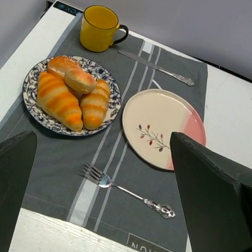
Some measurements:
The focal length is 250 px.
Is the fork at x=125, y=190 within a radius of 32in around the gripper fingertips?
Yes.

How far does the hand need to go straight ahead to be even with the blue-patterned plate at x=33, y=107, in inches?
The blue-patterned plate at x=33, y=107 is 9.4in ahead.

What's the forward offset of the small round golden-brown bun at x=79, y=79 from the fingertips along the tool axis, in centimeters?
27.2cm or so.

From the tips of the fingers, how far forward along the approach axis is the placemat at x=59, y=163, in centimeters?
About 13.6cm along the axis.

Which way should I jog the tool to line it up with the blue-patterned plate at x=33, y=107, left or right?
Looks like left.

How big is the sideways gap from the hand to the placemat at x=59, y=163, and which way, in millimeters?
About 94mm to the left.

